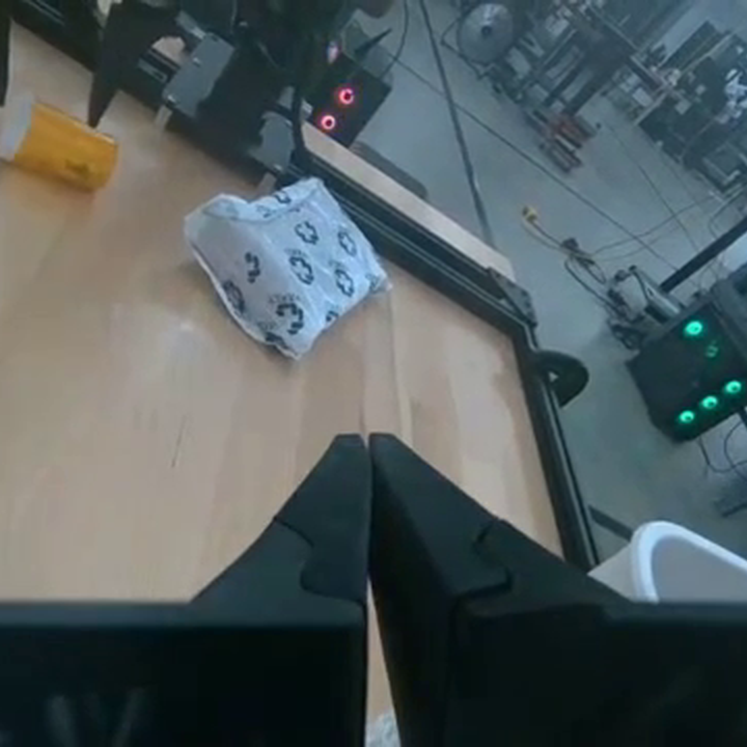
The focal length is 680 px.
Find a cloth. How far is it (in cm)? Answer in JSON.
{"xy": [281, 247], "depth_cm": 47.4}
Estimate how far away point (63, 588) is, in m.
0.283
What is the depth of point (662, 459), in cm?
308.8
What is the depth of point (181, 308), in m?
0.442
